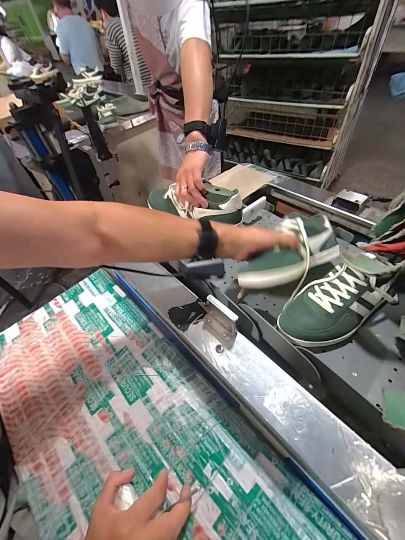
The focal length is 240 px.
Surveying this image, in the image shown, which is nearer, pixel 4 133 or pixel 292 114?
pixel 4 133

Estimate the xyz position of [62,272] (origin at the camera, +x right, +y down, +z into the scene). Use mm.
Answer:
(-952, 16, 1614)

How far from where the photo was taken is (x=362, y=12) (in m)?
1.20

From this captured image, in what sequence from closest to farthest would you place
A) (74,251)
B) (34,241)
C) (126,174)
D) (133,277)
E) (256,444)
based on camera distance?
(34,241), (74,251), (256,444), (133,277), (126,174)

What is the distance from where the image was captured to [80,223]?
30.8 centimetres

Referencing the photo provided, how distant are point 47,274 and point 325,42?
7.245 feet

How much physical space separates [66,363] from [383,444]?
593 millimetres

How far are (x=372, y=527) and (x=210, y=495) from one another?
0.20 metres

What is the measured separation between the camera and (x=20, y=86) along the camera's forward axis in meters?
0.92

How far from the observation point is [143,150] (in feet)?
5.22

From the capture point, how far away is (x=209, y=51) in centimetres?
55.8

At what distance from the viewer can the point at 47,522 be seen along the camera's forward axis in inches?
13.79

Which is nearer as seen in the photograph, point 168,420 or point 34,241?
point 34,241

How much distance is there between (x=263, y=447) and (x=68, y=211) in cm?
46.0

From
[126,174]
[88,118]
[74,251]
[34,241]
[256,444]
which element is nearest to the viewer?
[34,241]

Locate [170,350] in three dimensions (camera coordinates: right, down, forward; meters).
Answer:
(-0.068, 0.170, 0.502)

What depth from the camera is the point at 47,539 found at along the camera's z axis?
1.113 ft

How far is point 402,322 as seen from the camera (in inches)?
16.40

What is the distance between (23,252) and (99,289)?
0.38m

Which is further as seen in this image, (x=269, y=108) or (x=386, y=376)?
(x=269, y=108)

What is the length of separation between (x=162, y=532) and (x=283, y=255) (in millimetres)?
432

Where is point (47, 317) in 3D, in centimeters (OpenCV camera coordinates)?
(-38.2, 11.6, 58.5)

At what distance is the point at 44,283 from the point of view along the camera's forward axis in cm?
157.6
